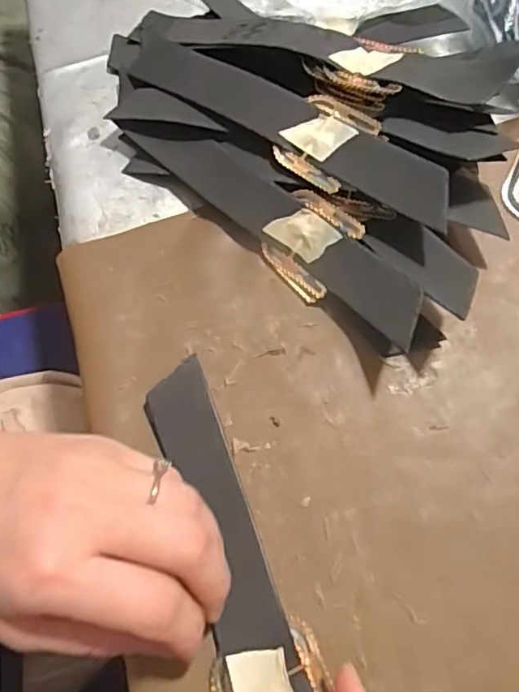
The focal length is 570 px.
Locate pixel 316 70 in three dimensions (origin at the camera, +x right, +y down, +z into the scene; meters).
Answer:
(0.033, -0.160, 0.302)

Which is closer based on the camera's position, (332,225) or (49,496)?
(49,496)

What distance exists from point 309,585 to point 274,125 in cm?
23.3

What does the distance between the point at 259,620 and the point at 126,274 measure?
18.7 centimetres

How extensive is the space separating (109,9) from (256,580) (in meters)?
0.391

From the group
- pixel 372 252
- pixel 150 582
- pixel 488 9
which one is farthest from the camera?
pixel 488 9

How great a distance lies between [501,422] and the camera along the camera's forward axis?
0.307 m

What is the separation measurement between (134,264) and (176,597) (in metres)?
0.178

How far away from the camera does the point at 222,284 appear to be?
32.9 cm

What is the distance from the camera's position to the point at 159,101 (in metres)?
0.339

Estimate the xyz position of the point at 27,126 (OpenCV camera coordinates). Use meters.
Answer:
(-0.315, -0.305, 0.749)

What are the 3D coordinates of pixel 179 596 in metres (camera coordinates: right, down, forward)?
(-0.028, 0.088, 0.234)

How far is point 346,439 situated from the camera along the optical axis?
0.303 meters

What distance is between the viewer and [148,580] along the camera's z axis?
0.229 metres

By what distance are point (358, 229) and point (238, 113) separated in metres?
0.099

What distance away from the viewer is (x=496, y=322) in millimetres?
317

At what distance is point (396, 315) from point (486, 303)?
7.3cm

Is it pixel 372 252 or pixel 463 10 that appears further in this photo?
pixel 463 10

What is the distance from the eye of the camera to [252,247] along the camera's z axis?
330 mm

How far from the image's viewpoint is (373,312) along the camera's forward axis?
28.8 cm

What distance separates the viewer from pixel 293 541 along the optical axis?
0.959ft

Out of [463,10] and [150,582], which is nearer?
[150,582]

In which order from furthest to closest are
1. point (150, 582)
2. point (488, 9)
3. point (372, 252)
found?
point (488, 9) → point (372, 252) → point (150, 582)
